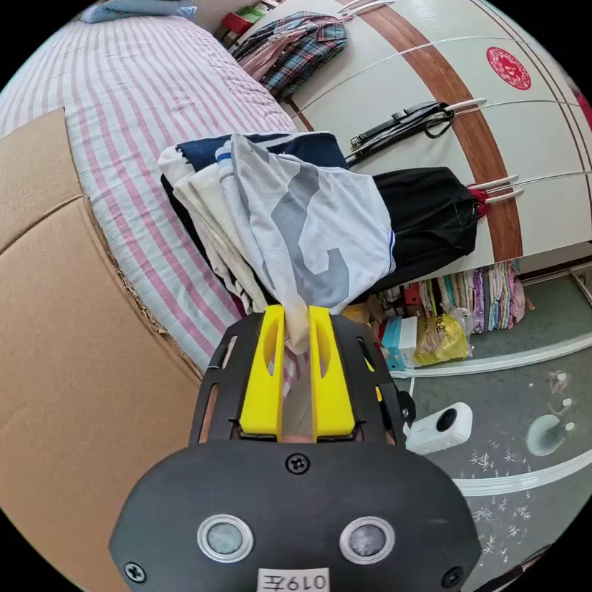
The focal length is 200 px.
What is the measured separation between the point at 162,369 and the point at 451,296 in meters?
1.673

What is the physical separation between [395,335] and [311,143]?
1523 mm

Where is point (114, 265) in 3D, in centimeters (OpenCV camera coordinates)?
(-19.8, -3.6, 16.4)

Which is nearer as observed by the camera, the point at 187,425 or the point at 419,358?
the point at 187,425

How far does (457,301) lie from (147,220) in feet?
5.641

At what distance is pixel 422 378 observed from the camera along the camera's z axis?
1.329 m

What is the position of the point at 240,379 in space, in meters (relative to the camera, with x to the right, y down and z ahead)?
(-0.022, 0.033, 0.075)

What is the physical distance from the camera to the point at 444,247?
3.044 feet

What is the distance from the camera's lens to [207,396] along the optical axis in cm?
6.8

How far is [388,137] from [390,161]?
0.145m

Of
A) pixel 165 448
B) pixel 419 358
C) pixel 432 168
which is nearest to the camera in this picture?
pixel 165 448

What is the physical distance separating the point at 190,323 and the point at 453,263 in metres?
1.451

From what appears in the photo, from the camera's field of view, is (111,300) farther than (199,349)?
No

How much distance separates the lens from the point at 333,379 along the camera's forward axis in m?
0.076

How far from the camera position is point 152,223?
20.8 cm

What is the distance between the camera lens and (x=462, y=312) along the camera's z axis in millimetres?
1172

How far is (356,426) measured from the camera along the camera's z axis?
61 mm

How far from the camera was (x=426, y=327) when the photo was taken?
1314 millimetres

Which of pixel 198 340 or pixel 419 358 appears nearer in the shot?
pixel 198 340

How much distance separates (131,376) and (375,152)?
135.8 cm

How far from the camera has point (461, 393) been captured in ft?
3.326

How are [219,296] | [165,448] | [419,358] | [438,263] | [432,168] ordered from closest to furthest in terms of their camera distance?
[165,448]
[219,296]
[432,168]
[438,263]
[419,358]

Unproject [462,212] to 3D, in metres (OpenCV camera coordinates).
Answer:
(0.884, -0.458, 0.810)
